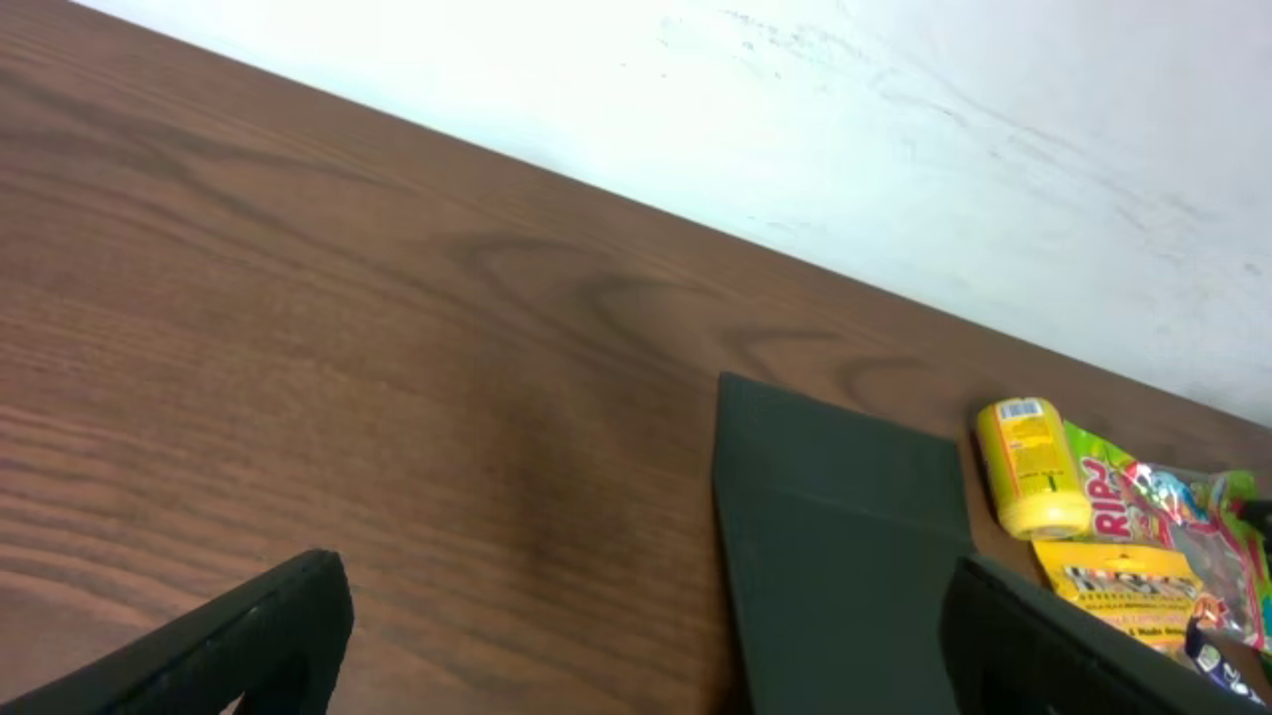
With the wrist camera held in place, toward which side should the yellow snack packet be moved to centre it horizontally in the image?
Options: left | right
Answer:
left
which direction does the yellow roll have to move sideways to be centered in the pic?
Options: right | left
Answer:
left
